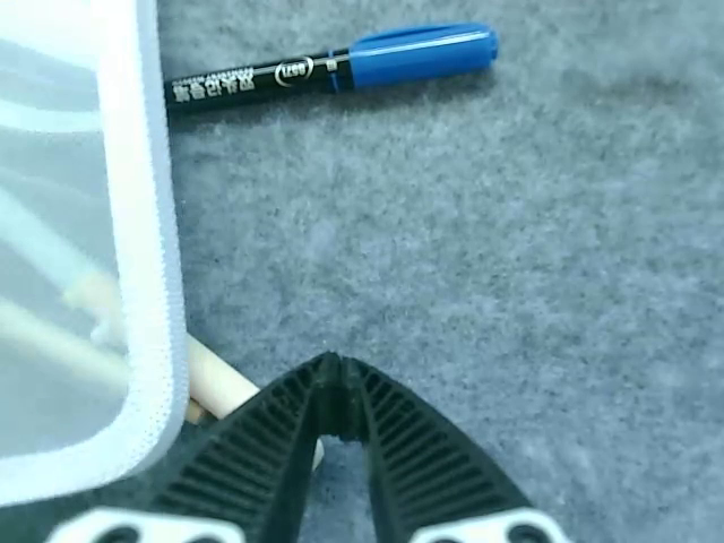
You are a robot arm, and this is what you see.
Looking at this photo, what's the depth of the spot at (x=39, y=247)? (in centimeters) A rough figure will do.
~15 centimeters
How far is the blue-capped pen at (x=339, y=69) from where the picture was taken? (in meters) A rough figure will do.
~0.14 meters
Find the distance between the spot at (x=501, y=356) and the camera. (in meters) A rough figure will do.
~0.13 meters
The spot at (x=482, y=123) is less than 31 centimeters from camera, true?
yep
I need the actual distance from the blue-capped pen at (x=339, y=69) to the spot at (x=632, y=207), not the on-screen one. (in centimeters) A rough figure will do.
~9 centimeters
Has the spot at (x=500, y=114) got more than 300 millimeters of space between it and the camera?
nope
